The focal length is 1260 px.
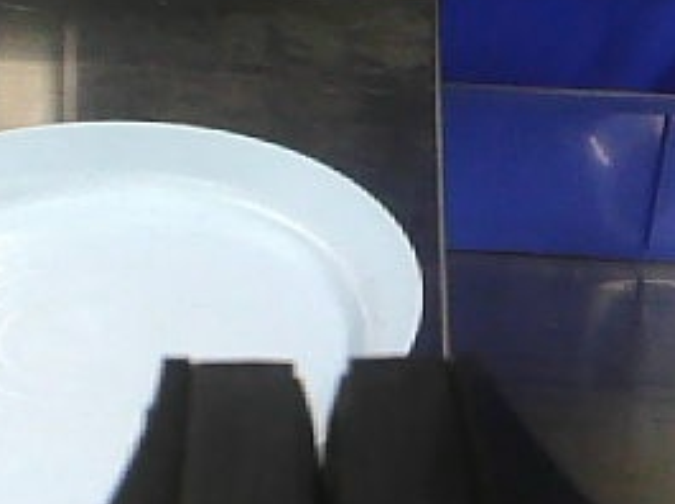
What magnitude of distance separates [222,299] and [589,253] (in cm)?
88.9

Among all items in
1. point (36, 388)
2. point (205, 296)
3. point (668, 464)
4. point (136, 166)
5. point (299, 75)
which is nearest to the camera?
point (36, 388)

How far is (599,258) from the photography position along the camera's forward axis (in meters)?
1.228

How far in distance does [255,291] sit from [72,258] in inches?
2.26

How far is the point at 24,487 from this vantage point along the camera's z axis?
301mm

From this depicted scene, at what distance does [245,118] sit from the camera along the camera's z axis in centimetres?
46.5

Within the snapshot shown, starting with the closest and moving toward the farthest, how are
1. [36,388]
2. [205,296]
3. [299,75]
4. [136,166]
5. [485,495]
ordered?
[485,495], [36,388], [205,296], [136,166], [299,75]

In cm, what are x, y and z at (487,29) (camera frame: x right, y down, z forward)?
(16.0, -23.7, 133.0)

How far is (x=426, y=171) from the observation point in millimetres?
432

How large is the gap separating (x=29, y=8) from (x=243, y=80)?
121mm

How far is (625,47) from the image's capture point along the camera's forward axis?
133.6 centimetres

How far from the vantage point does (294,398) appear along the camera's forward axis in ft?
0.361

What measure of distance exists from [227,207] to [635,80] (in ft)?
3.385

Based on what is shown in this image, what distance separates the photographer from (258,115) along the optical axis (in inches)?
18.38

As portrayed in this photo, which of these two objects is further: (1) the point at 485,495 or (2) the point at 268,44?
(2) the point at 268,44

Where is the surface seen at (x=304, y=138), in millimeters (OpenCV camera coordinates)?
(-12, -41, 451)

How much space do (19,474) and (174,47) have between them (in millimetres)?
256

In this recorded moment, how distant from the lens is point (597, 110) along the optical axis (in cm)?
112.4

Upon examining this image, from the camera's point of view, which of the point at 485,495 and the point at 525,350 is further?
the point at 525,350

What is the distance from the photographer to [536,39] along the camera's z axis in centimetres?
133.5

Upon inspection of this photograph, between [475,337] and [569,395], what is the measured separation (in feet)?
0.332

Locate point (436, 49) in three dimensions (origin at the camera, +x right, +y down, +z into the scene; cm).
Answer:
(4.1, -8.4, 52.1)

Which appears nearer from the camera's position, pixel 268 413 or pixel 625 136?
pixel 268 413
